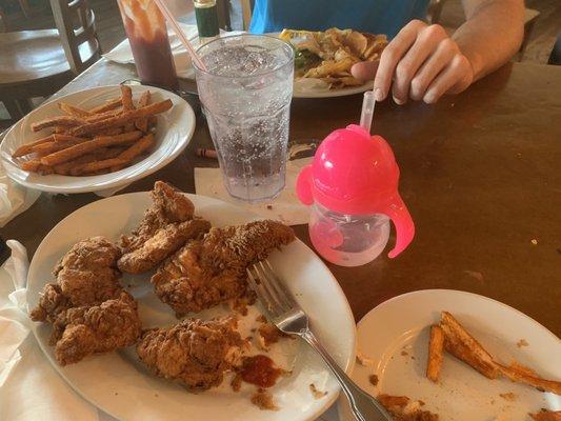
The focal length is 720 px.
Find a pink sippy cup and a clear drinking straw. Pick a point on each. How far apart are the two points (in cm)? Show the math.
Pink sippy cup: at (354, 198), depth ~ 54.0 cm
Clear drinking straw: at (367, 111), depth ~ 56.8 cm
Gap across the image ~ 7.1 cm
Depth gap = 56.8 - 54.0 = 2.8 cm
Distance = sqrt(gap across the image**2 + depth gap**2) = sqrt(7.1**2 + 2.8**2) = 7.6 cm
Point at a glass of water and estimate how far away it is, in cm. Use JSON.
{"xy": [247, 112], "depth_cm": 62.7}
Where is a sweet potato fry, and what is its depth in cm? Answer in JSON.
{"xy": [121, 118], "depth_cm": 69.2}
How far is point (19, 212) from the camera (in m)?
0.643
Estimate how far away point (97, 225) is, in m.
0.614
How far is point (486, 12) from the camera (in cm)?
87.5
